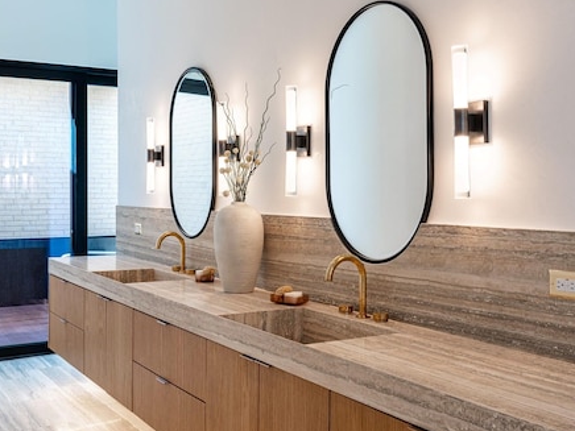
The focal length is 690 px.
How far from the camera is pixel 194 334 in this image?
2.83 meters

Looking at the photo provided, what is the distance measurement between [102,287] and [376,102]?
6.43 ft

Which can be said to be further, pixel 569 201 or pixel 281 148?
pixel 281 148

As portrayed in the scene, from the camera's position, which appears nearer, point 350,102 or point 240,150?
point 350,102

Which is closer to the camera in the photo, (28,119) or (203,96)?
(203,96)

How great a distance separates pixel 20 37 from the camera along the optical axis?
219 inches

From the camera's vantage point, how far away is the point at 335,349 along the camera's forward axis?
2.08m

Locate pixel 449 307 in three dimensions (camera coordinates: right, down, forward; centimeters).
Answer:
(56, 32, 239)

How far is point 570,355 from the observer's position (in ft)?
6.59

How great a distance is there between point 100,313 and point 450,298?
219cm

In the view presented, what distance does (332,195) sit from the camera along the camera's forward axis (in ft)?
9.67

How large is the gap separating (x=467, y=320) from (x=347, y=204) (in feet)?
2.52

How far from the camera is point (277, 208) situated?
333 cm

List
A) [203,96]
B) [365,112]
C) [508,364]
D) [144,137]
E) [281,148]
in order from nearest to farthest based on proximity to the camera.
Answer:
1. [508,364]
2. [365,112]
3. [281,148]
4. [203,96]
5. [144,137]

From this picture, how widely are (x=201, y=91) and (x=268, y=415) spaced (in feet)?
7.37

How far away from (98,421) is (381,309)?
2.17 m

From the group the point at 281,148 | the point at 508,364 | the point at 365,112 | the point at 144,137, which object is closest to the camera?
the point at 508,364

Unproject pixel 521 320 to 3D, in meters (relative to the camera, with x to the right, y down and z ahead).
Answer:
(0.72, 0.32, 2.14)

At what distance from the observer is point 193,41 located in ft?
13.5

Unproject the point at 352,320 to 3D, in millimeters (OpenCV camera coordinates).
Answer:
(249, 404, 2637)

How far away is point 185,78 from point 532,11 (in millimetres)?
2474

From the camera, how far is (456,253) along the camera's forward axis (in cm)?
237

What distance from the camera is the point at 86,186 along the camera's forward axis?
5.90 m
